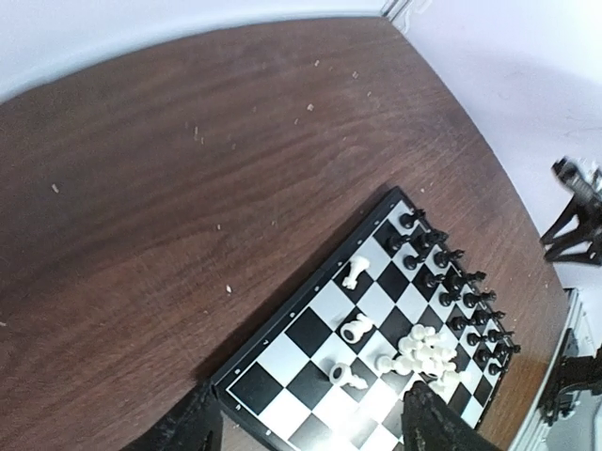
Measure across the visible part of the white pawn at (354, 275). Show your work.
Physical size ≈ 2.9 cm
Edge pixels: (350, 288), (361, 256)
Apparent size = √((361 - 350)² + (288 - 256)²) = 34 px
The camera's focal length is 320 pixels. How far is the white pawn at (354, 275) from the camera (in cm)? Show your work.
Depth = focal length × physical size / apparent size = 320 × 2.9 / 34 = 27.3 cm
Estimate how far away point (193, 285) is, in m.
0.240
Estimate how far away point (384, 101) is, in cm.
40.7
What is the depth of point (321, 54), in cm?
38.9
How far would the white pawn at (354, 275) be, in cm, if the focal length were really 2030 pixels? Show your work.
Depth = focal length × physical size / apparent size = 2030 × 2.9 / 34 = 173.1 cm
